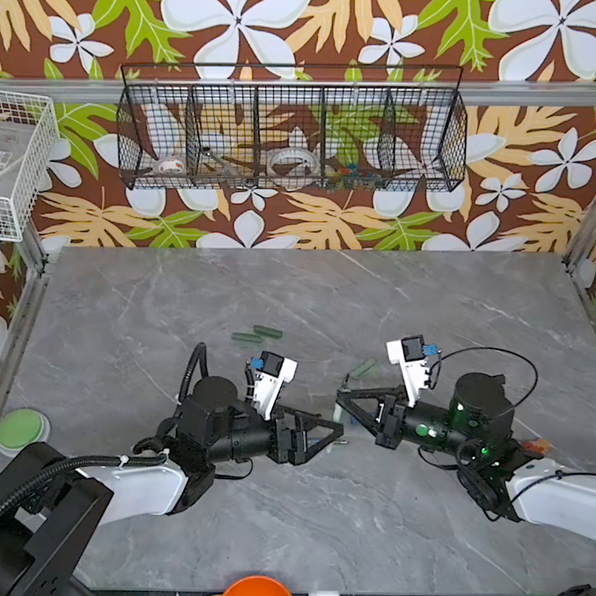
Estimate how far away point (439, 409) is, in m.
0.743
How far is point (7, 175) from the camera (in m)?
0.853
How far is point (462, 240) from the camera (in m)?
1.243
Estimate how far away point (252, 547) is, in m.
0.850
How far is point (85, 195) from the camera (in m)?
1.142
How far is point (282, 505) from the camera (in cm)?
89.1
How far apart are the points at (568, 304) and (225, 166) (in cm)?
75.3
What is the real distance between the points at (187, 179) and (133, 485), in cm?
52.3
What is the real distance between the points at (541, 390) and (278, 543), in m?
0.550
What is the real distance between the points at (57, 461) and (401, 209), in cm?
88.0
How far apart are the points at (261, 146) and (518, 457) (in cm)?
66.6
